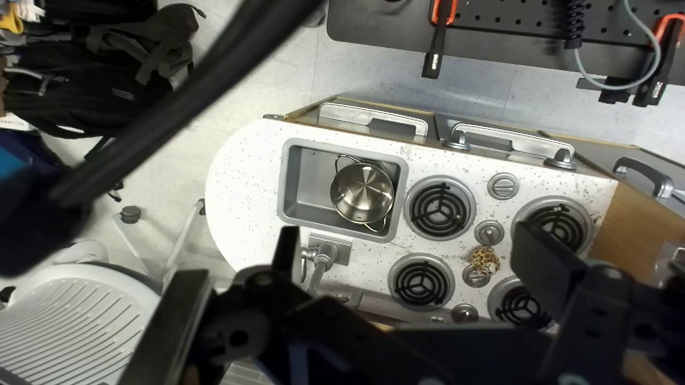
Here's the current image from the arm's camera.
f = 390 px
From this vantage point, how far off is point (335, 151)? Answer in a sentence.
The range from the camera to point (335, 151) is 77 cm.
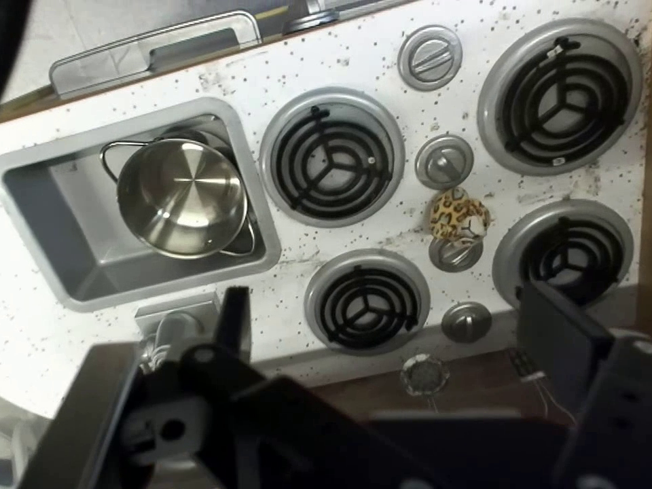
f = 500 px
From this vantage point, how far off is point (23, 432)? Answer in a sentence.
The range from the camera to point (23, 432) is 97 cm.
